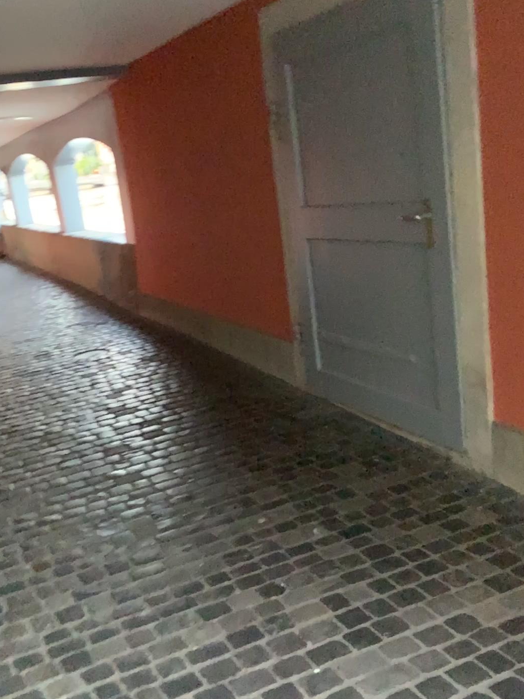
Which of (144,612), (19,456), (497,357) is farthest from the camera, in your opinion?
(19,456)

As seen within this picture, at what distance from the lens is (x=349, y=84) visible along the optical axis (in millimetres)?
3555

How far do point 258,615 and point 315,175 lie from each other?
7.51ft

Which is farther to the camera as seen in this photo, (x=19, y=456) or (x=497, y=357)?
(x=19, y=456)

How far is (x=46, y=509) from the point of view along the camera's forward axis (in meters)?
3.33

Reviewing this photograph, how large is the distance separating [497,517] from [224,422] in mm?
1646

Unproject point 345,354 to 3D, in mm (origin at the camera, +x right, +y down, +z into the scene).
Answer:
(425, 24, 4117)

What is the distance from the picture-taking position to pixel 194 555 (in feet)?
9.34

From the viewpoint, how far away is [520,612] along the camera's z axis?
237 cm

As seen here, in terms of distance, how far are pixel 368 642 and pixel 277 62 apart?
2.90 metres

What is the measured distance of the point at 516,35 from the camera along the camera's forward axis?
2.68 meters

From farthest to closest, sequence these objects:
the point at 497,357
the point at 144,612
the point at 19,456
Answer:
the point at 19,456 → the point at 497,357 → the point at 144,612

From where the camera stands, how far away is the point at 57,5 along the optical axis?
356cm

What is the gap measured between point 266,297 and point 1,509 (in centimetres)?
209

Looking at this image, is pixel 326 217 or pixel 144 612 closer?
pixel 144 612

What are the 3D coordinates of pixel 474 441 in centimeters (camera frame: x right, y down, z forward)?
(86, 37, 330)

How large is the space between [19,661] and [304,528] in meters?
1.11

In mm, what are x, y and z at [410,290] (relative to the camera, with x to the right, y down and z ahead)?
(633, -255, 3476)

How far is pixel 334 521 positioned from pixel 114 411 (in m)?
1.90

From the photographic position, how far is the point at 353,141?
3.63 metres

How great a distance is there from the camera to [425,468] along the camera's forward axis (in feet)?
11.1

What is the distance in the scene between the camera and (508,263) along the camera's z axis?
292 centimetres
